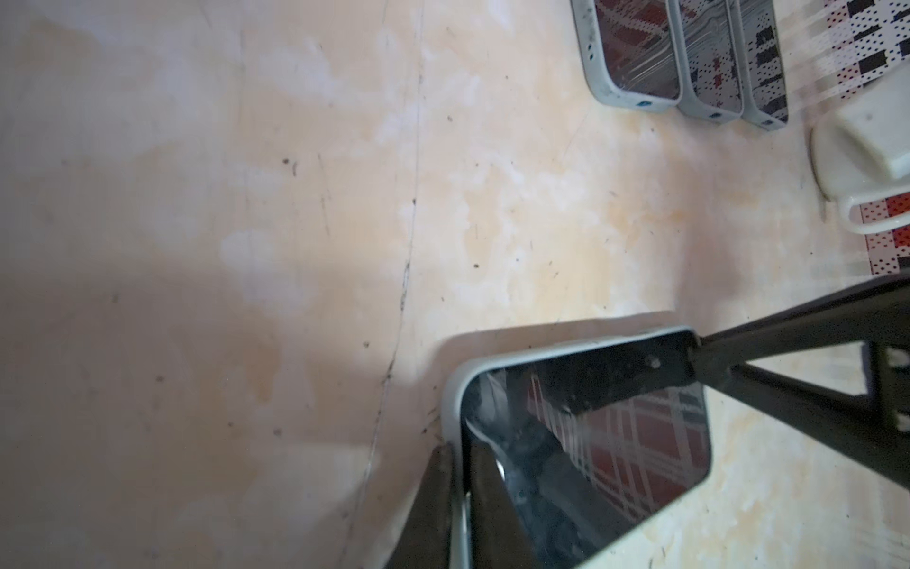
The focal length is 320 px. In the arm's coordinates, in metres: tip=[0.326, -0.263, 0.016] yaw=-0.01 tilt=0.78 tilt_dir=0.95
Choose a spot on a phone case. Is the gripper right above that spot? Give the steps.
Phone case: pixel (453, 399)
Spot straight below the gripper: (441, 452)
Offset right in the image ~ -0.001 m
Offset up in the image ~ 0.017 m
Image right, in the arm's axes = (cos(yaw), sin(yaw)) = (cos(-0.01), sin(-0.01)) = (1.000, -0.010)
Image up, in the arm's axes = (-sin(yaw), cos(yaw)) = (0.010, 1.000)
Move = offset right * image right + offset up * image up = -0.001 * (1.000, -0.010) + 0.017 * (0.010, 1.000) = (-0.001, 0.017) m
Target = tip + move = (0.326, -0.263) + (-0.001, 0.017) = (0.325, -0.246) m
Length of the move = sqrt((-0.001)**2 + 0.017**2) = 0.017 m
Lined up (within 0.02 m)? 0.017 < 0.02, so yes
